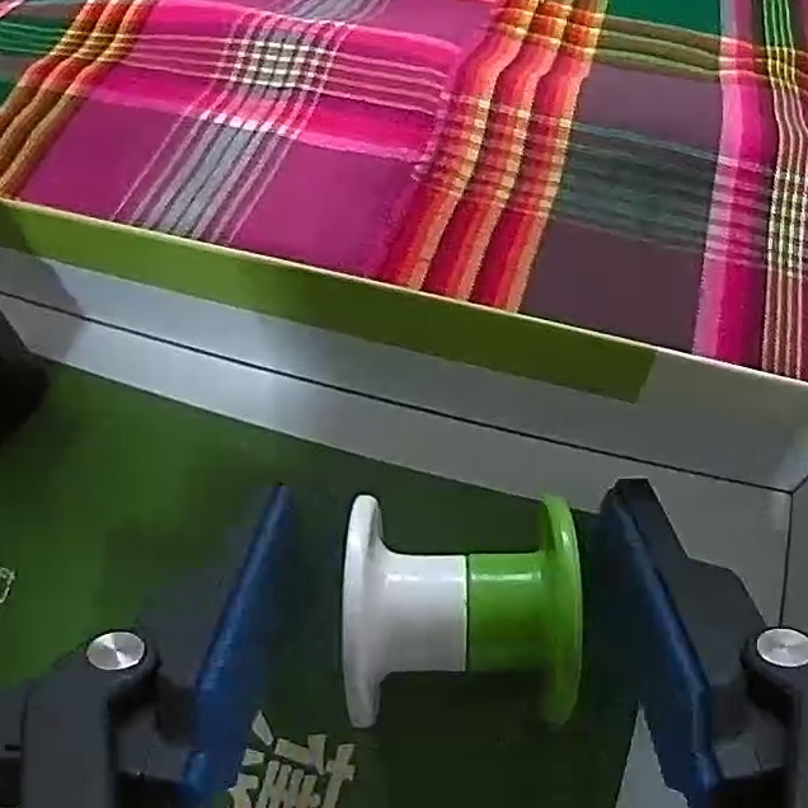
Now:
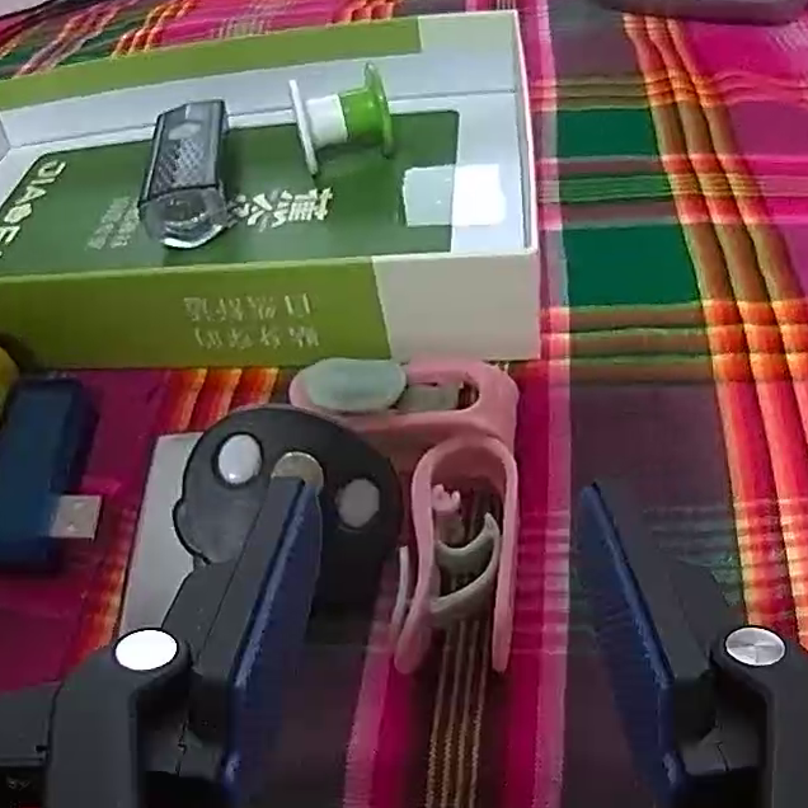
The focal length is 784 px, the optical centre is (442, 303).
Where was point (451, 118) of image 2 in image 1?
hidden
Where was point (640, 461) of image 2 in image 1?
out of view
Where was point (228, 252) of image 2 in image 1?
out of view
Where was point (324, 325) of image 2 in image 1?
out of view
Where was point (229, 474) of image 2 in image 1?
out of view
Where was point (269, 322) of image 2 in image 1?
out of view
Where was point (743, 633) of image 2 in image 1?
on the gripper
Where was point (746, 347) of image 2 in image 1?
out of view
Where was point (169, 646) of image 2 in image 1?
on the gripper
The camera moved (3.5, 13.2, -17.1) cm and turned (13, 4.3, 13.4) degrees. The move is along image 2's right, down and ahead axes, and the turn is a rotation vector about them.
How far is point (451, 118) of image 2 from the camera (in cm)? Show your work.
In image 1: hidden, so can't triangulate
Estimated depth ≈ 28.6 cm
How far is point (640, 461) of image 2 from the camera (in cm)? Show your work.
In image 1: out of view, so can't triangulate
Estimated depth ≈ 17.0 cm
